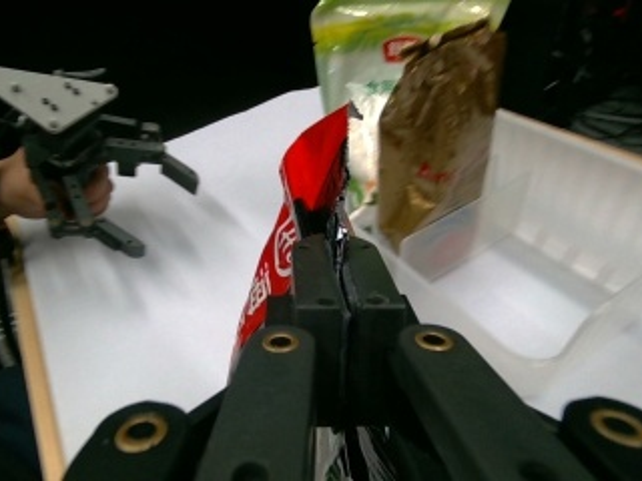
Please report the distance between the lens and the point at (189,105).

about 110.5 centimeters

How far off is the point at (470,211) from whoever took this picture?

about 31.1 centimeters

At what distance from the camera does the point at (564,29) appear?

about 149.5 centimeters

When you look at this photo, can you tell me which of the two, the point at (472,145) or the point at (586,183), is positioned farther away from the camera that took it?

the point at (586,183)

From the viewpoint of this shot, is the point at (596,381) under 40 centimeters away? Answer yes or no.

yes

